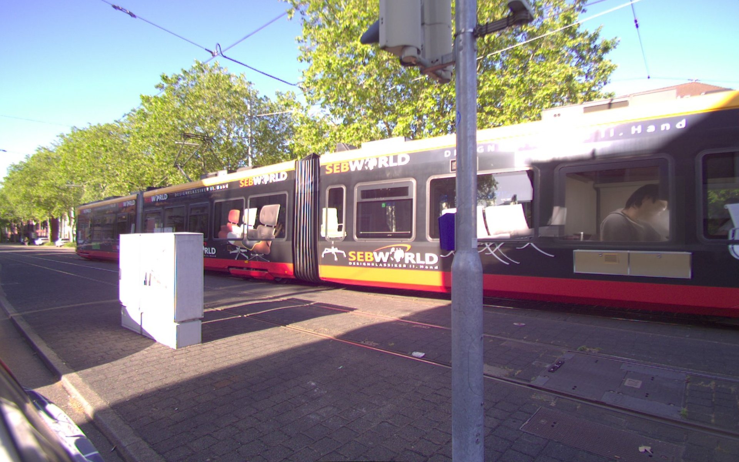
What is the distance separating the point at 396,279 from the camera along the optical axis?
798 cm

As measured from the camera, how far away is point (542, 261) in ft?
20.9

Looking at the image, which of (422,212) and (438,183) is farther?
(422,212)

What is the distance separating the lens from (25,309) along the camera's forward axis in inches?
300

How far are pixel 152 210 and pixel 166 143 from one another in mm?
16574

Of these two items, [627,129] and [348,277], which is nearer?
[627,129]

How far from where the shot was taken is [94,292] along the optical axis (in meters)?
9.79

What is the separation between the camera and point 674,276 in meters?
5.48

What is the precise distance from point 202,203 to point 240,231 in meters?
2.40

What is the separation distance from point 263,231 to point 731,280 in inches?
376

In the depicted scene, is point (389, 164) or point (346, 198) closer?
point (389, 164)

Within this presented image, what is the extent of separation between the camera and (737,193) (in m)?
5.12

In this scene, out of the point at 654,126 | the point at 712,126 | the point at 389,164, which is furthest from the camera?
the point at 389,164

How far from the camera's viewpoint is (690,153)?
5.40 m

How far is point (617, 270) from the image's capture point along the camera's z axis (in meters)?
5.79

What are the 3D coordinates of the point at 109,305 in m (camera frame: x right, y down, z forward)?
(-5.22, 1.51, 7.86)

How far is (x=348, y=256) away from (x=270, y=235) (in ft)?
9.32

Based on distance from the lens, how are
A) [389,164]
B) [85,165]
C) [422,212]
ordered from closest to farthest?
[389,164] < [422,212] < [85,165]

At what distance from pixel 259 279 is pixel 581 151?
331 inches

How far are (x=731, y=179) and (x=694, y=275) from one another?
131 centimetres

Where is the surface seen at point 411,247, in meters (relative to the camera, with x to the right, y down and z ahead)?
(0.96, 0.35, 7.73)

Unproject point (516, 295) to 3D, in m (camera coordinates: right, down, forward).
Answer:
(2.66, 1.12, 6.71)

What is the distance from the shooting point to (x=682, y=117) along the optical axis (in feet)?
17.9
